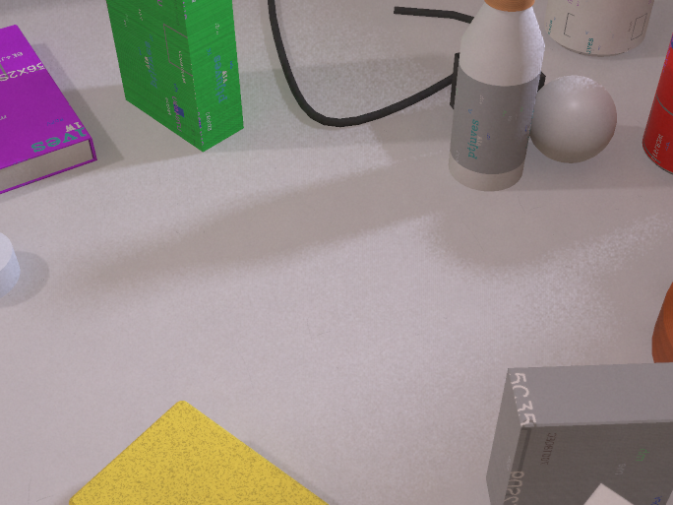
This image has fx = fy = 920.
Q1. From the camera, how far is the box located at [588, 440] in centimeters? Roughly is fine. Spell it out.
A1. Thirty-nine centimetres

Q2. How far does the ball located at [573, 119] lie from the point of view of this shot in centimeters? Roughly is fine. Spell it out.
A2. Fifty-nine centimetres

Q3. whats closer to the camera the spot at pixel [669, 421] or the spot at pixel [477, 334]
A3. The spot at pixel [669, 421]

Q4. Is the bottle located at [497, 84] out past 20 centimetres from the camera?
A4. Yes

Q5. Is the spot at pixel [161, 417] out past 19 centimetres from the camera?
A5. Yes

Q6. What's the depth to the spot at pixel [284, 221] in centimeters? Roughly is fine. Spell it out.
A6. Sixty centimetres

